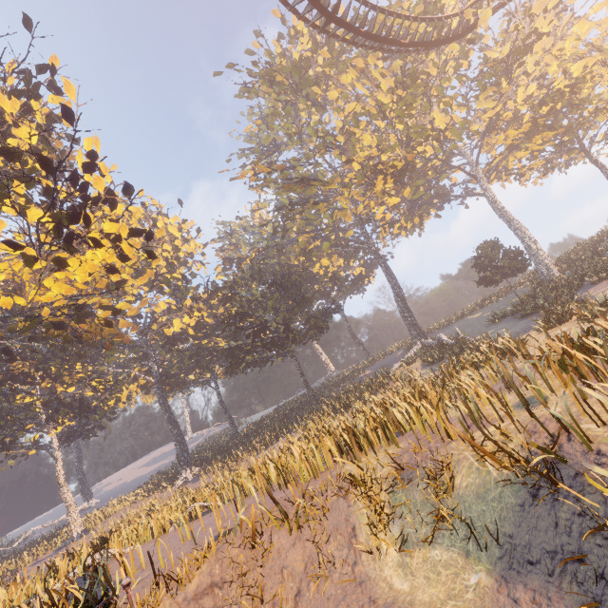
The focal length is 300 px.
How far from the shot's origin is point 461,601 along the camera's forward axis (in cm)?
469

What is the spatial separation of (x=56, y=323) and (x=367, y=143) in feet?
87.0

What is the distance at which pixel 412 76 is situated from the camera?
27688 mm

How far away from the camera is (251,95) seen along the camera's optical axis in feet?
113

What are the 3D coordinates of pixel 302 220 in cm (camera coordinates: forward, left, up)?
(3291, 15, 900)

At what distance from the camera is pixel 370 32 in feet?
62.4

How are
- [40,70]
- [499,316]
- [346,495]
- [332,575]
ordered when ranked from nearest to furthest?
1. [332,575]
2. [346,495]
3. [40,70]
4. [499,316]

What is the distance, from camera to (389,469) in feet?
24.8

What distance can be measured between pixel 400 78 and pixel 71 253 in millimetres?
25985

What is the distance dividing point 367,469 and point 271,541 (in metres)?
2.84

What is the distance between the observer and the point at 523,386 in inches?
351

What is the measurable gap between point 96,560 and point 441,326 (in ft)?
129

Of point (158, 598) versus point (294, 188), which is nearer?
point (158, 598)

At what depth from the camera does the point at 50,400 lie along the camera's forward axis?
28.8m

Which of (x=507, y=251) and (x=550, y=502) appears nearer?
(x=550, y=502)

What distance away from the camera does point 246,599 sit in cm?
636

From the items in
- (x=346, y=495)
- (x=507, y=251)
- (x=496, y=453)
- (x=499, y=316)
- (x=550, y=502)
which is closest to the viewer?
(x=550, y=502)

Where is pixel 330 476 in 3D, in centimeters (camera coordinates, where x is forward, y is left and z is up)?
(835, -72, -474)

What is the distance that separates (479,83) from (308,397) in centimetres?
3870

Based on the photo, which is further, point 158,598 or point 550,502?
point 158,598

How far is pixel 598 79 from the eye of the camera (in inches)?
1010

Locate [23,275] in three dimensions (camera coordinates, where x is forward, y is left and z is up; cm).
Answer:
(1502, 1387, 138)

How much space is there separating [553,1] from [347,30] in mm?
15884
